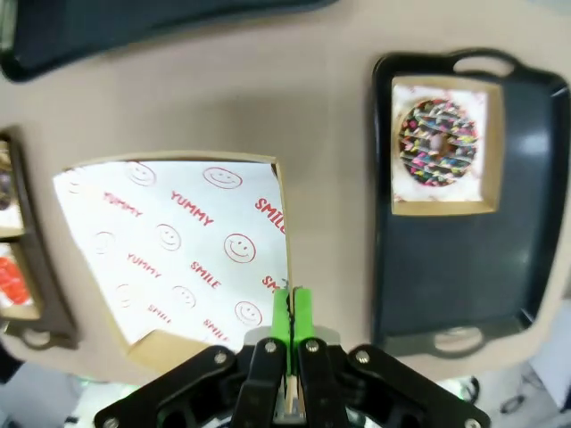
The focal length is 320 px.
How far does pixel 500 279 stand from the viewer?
0.393 metres

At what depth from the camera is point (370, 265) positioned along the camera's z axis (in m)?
0.396

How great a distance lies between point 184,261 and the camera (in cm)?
15.8

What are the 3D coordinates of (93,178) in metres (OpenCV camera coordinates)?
(-0.102, -0.023, 0.150)

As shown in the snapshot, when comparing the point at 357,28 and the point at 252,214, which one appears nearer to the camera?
the point at 252,214

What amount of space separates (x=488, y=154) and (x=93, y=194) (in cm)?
37.4

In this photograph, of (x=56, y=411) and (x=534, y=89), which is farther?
(x=56, y=411)

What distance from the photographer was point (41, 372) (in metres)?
1.806

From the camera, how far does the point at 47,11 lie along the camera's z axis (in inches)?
11.55

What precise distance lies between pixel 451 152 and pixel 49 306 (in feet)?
2.141

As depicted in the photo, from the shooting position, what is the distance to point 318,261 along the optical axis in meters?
0.398

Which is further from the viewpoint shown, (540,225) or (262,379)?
(540,225)

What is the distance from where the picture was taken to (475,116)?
0.975 feet

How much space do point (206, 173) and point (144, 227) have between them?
0.049 m

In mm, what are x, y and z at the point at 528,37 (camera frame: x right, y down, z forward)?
(314, -239, 283)

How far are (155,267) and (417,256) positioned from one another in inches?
12.68

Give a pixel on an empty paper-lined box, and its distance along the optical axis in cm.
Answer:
[178,250], 15.5 cm

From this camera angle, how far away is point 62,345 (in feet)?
1.520
